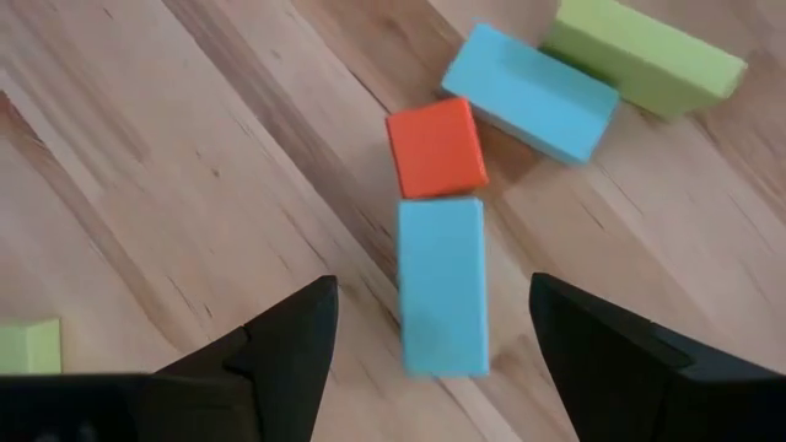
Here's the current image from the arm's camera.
**Question:** Scanning the photo bottom row first and moving up, which gets encountered later, the green bar at <645, 49> or the red cube at <432, 146>?
**Answer:** the green bar

**Question:** If a visual-servo error is the light blue bar at <443, 301>'s pixel position minus the green bar at <645, 49>'s, does the x part of that error point left or right?
**Answer:** left

**Question:** Discarding the one that sits lower in the picture, which of the red cube at <432, 146> or the light blue bar at <443, 301> is kept?
**Answer:** the red cube

**Question:** If the goal is to get the green bar at <645, 49> nearer the photo's vertical midline, should I tap its left or right side?
**Answer:** right

